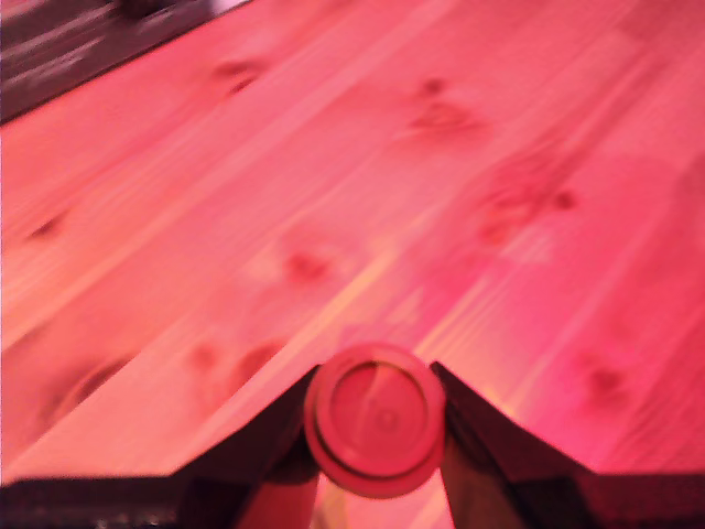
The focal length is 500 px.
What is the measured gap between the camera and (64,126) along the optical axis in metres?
0.294

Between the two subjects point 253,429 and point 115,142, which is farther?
point 115,142

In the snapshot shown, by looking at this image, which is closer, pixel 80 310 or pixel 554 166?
pixel 80 310

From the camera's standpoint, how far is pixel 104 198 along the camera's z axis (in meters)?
0.272

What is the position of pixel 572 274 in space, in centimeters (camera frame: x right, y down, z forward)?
(11.3, 0.3, 26.1)

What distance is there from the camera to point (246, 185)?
28.0 centimetres

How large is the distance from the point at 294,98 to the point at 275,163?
0.051 meters

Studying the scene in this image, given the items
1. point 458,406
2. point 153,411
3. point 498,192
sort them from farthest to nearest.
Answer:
point 498,192
point 153,411
point 458,406

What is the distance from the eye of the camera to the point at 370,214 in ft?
0.899

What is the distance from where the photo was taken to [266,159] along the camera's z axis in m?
0.288

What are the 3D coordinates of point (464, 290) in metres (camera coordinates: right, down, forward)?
(0.056, 0.011, 0.255)

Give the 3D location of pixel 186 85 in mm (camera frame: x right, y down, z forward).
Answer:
(-105, -115, 311)

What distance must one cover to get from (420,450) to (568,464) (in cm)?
2.6

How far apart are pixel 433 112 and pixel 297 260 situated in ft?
0.429

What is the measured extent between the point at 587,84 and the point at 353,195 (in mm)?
176

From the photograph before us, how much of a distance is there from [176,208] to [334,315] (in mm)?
106

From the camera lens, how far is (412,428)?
0.097 meters

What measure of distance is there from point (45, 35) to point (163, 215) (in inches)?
4.67

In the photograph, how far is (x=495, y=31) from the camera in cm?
34.4

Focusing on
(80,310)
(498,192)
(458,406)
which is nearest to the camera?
(458,406)

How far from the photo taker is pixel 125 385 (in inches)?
8.98

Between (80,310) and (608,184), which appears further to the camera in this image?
(608,184)

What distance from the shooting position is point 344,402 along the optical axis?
0.321 feet
